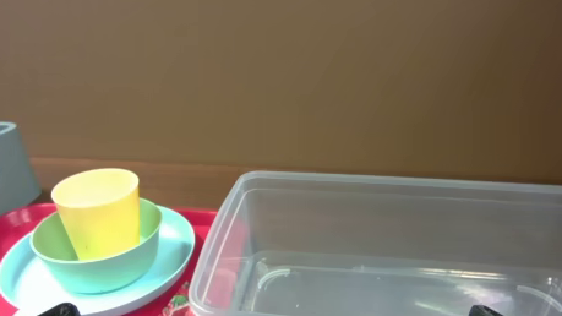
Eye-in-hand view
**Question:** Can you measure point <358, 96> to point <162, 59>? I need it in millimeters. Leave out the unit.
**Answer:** 286

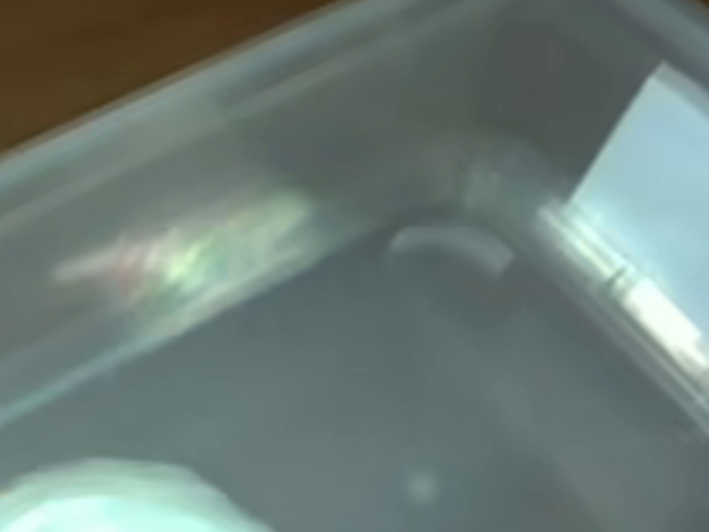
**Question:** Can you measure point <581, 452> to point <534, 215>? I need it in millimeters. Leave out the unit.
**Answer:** 82

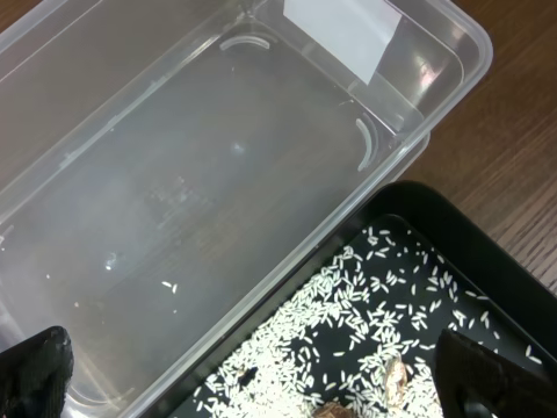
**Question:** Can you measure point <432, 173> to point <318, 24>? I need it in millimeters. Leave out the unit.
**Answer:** 125

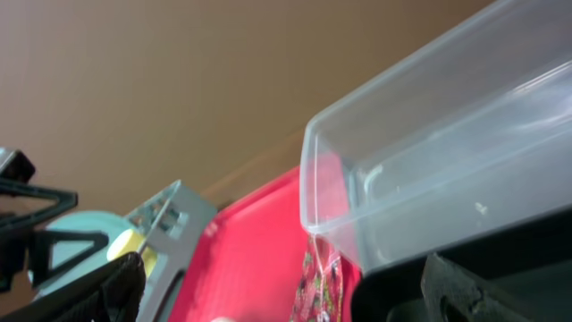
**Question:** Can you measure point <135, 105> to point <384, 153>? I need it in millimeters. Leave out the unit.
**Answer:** 541

